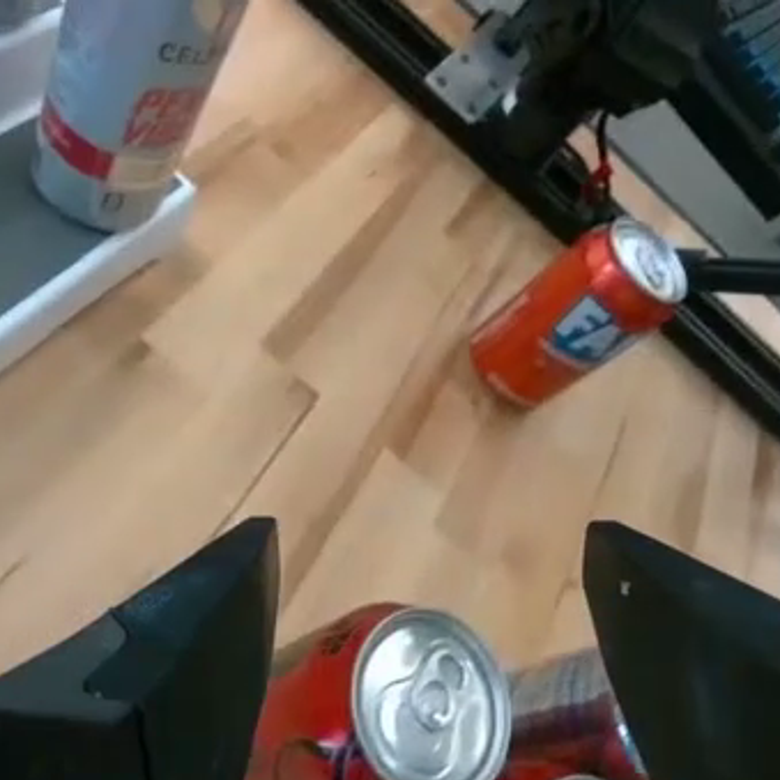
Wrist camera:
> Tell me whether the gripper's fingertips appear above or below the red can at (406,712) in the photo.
In the photo, the gripper's fingertips are above the red can at (406,712).
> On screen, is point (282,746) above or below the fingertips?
In the image, point (282,746) is below the fingertips.
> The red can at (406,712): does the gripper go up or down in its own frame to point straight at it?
Move the gripper down.
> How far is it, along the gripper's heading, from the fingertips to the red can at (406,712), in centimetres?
Estimated 6.9 centimeters.
